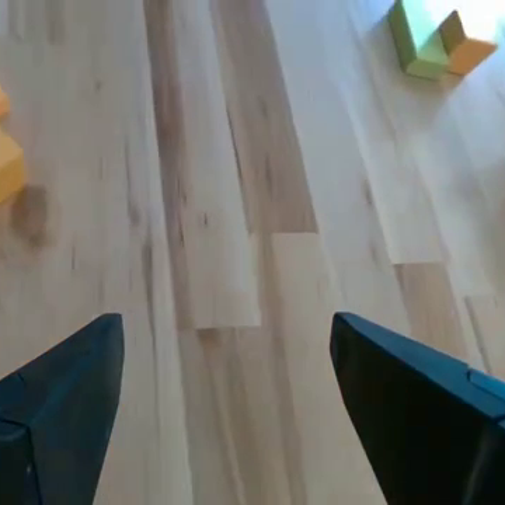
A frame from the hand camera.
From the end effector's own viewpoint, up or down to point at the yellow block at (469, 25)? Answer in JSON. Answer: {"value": "up"}
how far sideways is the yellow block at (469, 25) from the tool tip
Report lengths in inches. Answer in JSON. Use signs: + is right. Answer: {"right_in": 7.3}
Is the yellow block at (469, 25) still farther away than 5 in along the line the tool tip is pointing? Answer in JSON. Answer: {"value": true}
